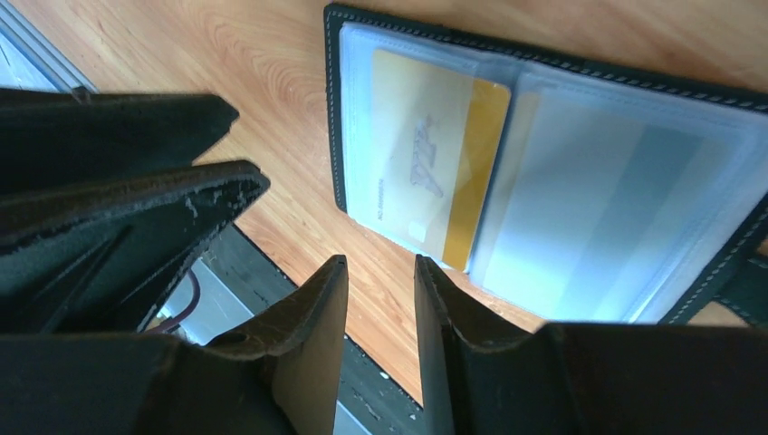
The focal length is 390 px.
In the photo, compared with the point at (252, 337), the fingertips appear higher.
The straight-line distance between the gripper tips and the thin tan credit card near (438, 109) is 63 millimeters.
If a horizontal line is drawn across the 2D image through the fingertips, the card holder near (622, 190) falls above it.
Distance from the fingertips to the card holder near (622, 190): 89 millimeters.
